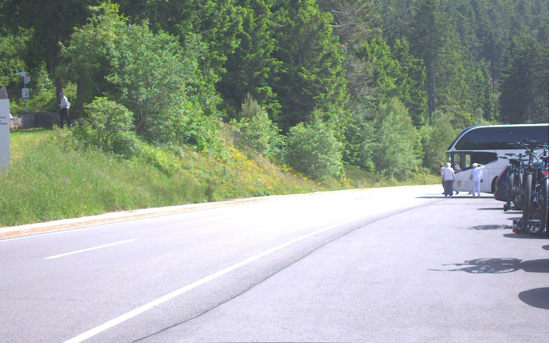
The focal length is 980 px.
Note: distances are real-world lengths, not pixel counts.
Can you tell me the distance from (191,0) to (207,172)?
12.0m

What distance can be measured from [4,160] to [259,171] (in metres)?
23.8

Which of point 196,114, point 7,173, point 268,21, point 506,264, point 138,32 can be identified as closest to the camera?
point 506,264

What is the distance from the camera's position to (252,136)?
60168mm

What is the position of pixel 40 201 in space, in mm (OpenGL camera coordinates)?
(-6941, -1011, -29284)

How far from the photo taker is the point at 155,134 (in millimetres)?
48102

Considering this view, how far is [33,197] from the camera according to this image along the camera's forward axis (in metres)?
28.7

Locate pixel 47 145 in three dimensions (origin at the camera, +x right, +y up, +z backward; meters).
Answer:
(-9.09, 0.91, -39.54)

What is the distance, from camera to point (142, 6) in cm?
5520

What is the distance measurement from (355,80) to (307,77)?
4.26 m

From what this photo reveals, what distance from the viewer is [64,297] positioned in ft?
35.7

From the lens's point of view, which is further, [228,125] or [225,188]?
[228,125]

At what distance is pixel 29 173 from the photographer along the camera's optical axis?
31815 mm

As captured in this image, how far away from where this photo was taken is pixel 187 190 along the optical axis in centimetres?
4099

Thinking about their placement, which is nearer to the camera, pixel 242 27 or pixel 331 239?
pixel 331 239

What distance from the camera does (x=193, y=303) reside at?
1013 centimetres

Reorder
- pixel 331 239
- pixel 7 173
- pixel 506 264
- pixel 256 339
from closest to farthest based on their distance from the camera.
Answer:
pixel 256 339
pixel 506 264
pixel 331 239
pixel 7 173

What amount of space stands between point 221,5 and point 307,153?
1470 centimetres

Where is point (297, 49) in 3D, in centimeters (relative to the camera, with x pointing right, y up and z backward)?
(189, 894, -7425)

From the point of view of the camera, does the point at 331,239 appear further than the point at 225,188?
No

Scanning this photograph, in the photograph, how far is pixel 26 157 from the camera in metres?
36.6

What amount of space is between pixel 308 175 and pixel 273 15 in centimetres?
1451

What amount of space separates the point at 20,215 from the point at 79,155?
9998mm
